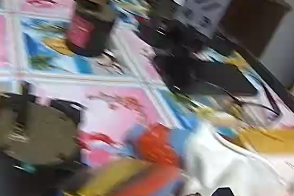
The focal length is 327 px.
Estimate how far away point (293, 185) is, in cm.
21.2
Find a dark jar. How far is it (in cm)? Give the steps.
Pixel: (89, 28)
Opposite edges: (71, 12), (115, 21)
Size in the image = √((115 − 71)² + (21 − 12)²) = 45 px
Actual size ≈ 5.3 cm
Distance = focal length × actual size / size in the image = 327 × 5.3 / 45 = 38.5 cm
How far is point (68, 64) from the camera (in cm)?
37.1
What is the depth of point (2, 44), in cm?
35.3
